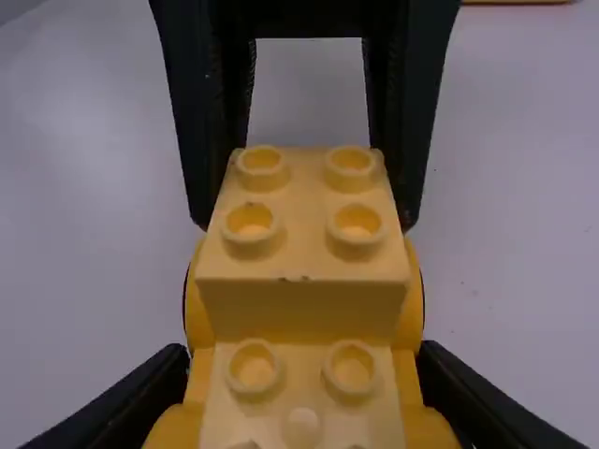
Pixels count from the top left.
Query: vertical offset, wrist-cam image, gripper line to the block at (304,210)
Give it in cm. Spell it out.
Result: Up five centimetres
